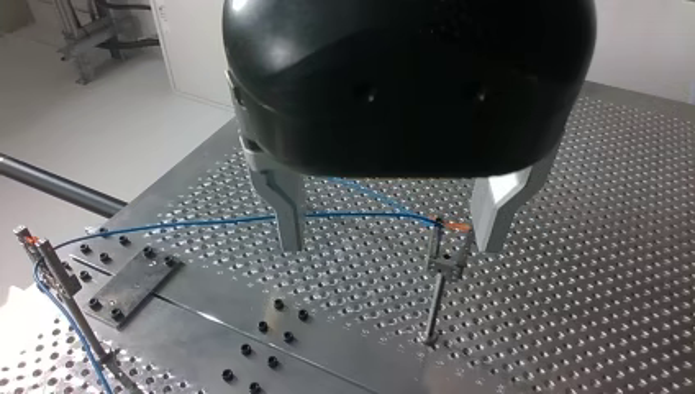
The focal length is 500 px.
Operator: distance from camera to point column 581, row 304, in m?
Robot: approximately 0.547 m
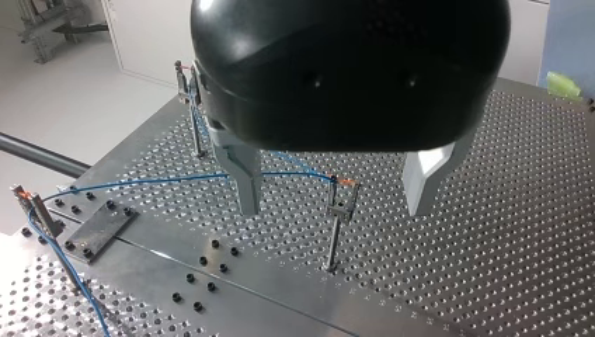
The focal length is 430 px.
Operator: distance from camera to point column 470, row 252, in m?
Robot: approximately 0.611 m
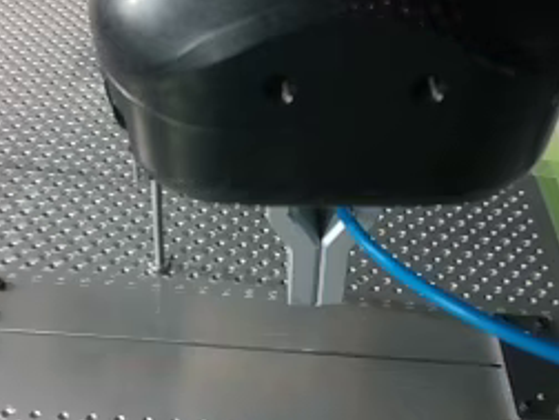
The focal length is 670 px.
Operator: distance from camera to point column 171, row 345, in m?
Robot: approximately 0.529 m
